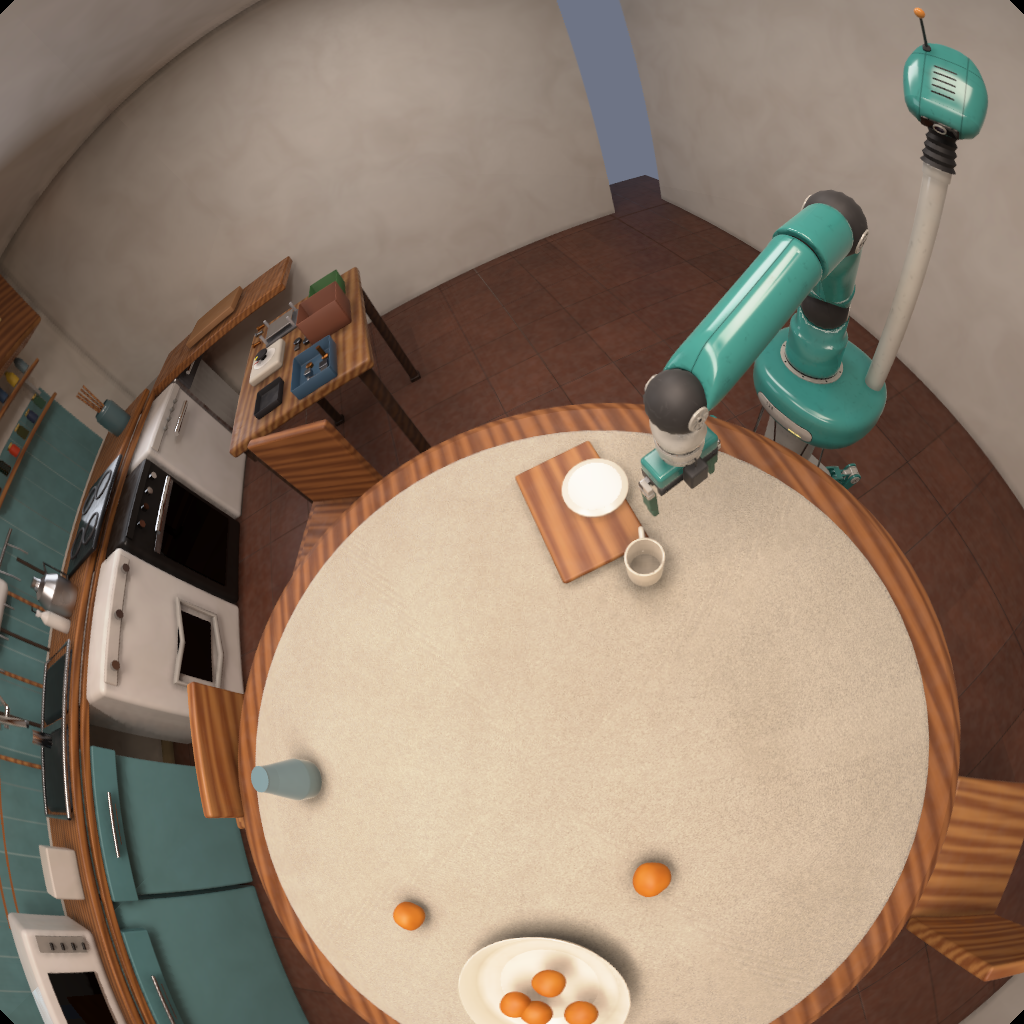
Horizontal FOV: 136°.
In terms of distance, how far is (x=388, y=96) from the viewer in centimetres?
178.9

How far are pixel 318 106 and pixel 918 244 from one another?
3159mm

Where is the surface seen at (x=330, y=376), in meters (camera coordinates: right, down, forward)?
(-0.640, -0.478, 1.377)

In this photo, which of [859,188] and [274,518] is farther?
[274,518]

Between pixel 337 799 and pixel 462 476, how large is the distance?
851 mm

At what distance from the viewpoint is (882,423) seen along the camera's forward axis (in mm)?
1503

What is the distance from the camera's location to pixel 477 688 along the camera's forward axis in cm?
81.7

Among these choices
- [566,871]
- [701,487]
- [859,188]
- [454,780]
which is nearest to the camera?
[566,871]

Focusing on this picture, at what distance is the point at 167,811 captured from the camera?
3.867 ft

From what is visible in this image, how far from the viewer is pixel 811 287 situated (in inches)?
15.24

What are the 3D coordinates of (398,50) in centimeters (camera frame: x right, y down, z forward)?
(-72.1, -293.2, 152.3)

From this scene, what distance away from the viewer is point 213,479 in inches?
93.74

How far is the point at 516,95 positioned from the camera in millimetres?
2008

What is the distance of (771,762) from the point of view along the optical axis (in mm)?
578

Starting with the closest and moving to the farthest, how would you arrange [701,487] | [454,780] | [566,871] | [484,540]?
[566,871] → [454,780] → [701,487] → [484,540]

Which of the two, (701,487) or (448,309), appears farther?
(448,309)

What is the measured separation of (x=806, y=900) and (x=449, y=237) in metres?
3.845

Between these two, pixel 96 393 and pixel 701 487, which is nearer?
pixel 701 487

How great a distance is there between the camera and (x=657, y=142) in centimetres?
244.7

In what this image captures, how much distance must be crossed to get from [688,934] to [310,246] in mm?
3815

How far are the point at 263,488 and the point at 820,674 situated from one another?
3057 mm

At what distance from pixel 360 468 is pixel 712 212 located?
3.156 metres

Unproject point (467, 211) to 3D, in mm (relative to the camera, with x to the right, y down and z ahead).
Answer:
(-336, -2270, 2695)
